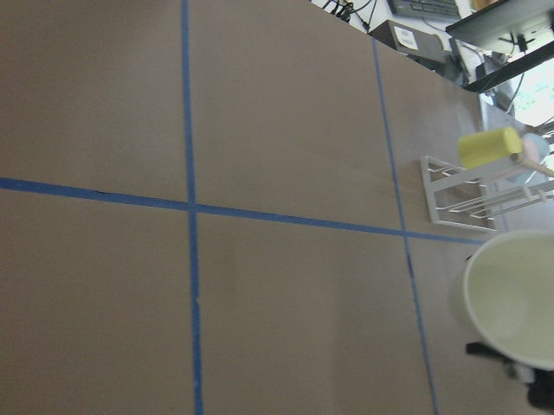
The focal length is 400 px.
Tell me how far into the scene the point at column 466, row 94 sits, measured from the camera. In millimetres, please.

Roughly 1006 mm.

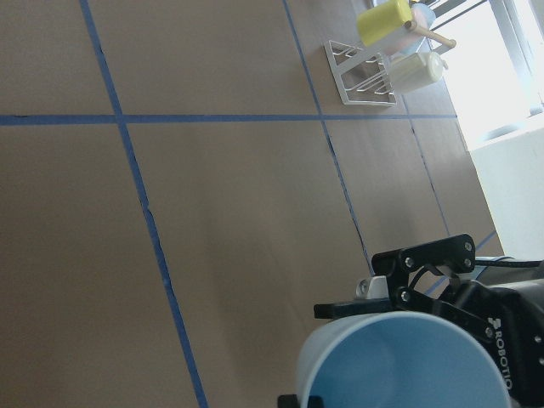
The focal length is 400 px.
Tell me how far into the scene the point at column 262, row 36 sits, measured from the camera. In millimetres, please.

Roughly 660 mm.

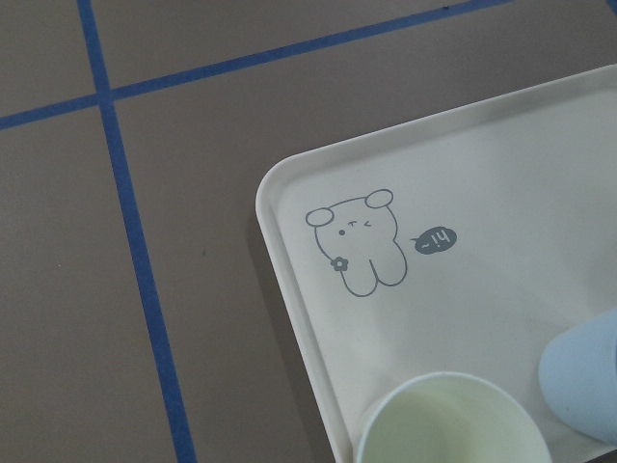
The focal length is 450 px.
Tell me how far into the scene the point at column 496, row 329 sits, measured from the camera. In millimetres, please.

Roughly 272 mm.

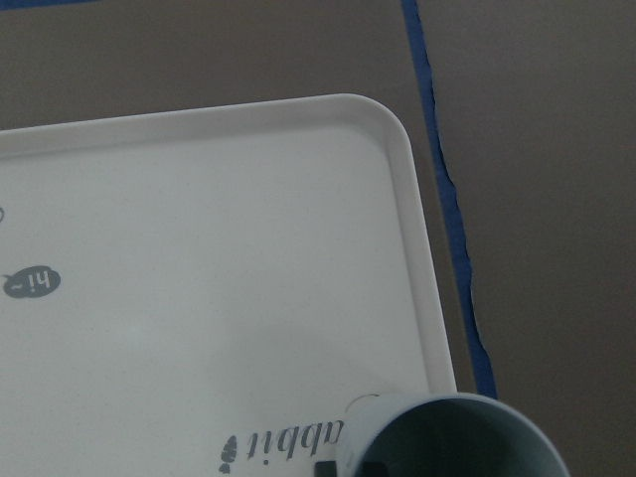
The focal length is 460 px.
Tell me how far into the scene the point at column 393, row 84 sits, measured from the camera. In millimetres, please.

Roughly 270 mm.

